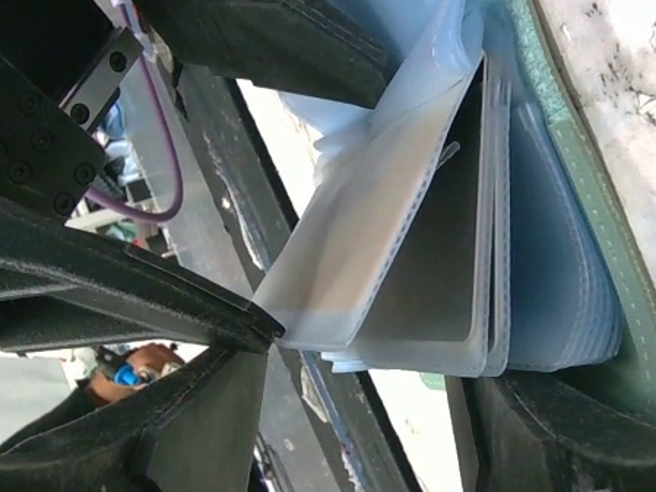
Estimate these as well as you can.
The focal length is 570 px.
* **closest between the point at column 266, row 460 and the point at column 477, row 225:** the point at column 477, row 225
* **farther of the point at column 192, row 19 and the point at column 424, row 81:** the point at column 192, row 19
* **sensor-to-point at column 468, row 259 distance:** 102 mm
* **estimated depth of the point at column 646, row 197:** 89 mm
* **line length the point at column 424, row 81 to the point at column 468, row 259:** 39 mm
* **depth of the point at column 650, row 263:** 92 mm
